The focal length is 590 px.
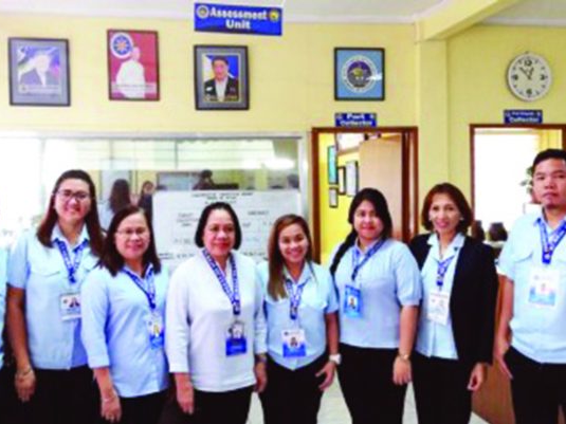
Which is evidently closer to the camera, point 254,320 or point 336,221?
point 254,320

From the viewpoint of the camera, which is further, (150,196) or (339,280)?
(150,196)

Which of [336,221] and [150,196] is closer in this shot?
[150,196]

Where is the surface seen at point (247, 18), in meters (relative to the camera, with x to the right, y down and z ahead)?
(-0.19, -1.03, 3.12)

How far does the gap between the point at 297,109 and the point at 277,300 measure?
2541mm

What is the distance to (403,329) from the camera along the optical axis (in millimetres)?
2379

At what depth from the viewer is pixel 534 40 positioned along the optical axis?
4.87 metres

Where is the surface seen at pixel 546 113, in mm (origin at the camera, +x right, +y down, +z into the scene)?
(2161, -808, 4917)

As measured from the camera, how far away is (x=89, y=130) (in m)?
4.30

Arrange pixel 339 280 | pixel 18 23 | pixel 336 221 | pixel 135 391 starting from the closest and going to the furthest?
pixel 135 391, pixel 339 280, pixel 18 23, pixel 336 221

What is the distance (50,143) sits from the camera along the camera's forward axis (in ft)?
14.0

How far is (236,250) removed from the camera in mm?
2392

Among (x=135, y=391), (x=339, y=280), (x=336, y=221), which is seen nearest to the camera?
(x=135, y=391)

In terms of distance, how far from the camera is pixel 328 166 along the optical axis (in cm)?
733

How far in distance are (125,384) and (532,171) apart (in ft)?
5.62

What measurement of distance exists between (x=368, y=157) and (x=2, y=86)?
3.20 m

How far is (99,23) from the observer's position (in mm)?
4292

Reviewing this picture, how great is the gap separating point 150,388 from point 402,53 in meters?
3.53

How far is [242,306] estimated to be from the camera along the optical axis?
2.20 meters

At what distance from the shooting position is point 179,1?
13.7 feet

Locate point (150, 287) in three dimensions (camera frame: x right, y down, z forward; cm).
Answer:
(-50, 28, 218)

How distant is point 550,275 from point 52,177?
3471mm

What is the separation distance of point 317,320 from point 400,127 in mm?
2727
